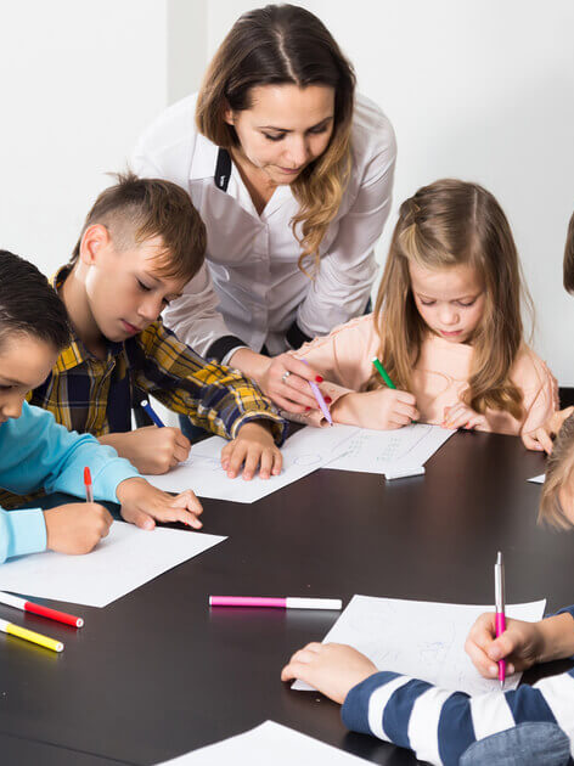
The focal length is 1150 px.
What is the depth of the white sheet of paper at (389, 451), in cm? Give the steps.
Edges: (323, 467), (454, 431)
Physical size parallel to the image plane ≈ 22.0 cm
Size in pixels = √((454 − 323)² + (467 − 431)²) = 136 px
Depth = focal length × physical size ÷ size in pixels = 1150 × 22.0 ÷ 136 = 186.0 cm
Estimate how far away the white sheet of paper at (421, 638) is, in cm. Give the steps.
Edges: (341, 613), (542, 618)
Physical size parallel to the image plane ≈ 19.7 cm
Size in pixels = √((542 − 341)² + (618 − 613)²) = 201 px
Depth = focal length × physical size ÷ size in pixels = 1150 × 19.7 ÷ 201 = 112.7 cm
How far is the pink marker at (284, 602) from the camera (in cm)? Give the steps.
Edges: (208, 600), (342, 604)
Physical size parallel to the image plane ≈ 13.8 cm
Size in pixels = √((342 − 208)² + (604 − 600)²) = 134 px
Depth = focal length × physical size ÷ size in pixels = 1150 × 13.8 ÷ 134 = 118.4 cm
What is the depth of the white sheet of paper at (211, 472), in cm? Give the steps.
Edges: (145, 477), (320, 463)
Physical size parallel to the image plane ≈ 25.6 cm
Size in pixels = √((320 − 145)² + (477 − 463)²) = 176 px
Depth = focal length × physical size ÷ size in pixels = 1150 × 25.6 ÷ 176 = 167.3 cm
